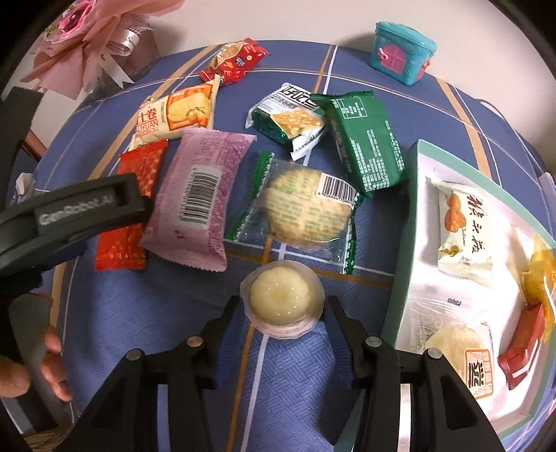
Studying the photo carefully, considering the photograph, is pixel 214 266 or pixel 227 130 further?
pixel 227 130

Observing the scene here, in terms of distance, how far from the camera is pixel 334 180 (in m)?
0.13

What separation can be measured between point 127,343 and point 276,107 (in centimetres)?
21.5

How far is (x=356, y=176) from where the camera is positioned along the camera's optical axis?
0.13 meters

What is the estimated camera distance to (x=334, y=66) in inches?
8.21

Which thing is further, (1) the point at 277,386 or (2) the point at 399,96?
(2) the point at 399,96

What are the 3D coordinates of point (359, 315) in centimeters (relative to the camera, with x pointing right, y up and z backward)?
(4.7, -4.3, -11.9)

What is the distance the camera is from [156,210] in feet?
0.38

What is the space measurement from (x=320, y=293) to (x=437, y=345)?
7.5cm

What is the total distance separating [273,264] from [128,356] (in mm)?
88

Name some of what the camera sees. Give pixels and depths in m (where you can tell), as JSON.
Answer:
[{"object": "round pale-yellow jelly cup", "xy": [282, 296], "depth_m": 0.105}, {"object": "clear-wrapped round cake", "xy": [302, 209]}, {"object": "teal toy house", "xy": [401, 50]}, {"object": "green-rimmed white tray", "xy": [405, 223], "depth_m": 0.125}, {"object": "pink packet", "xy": [198, 198], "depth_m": 0.115}, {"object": "pink bouquet", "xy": [94, 38]}]

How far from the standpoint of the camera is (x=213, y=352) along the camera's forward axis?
2.78 inches

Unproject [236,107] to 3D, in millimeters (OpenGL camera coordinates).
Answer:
(-45, 137, -180)

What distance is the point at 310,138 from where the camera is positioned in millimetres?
139

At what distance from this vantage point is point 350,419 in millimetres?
93

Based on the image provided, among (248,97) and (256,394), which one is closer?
(256,394)

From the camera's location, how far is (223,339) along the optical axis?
7.8 cm

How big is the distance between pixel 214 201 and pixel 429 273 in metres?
0.15
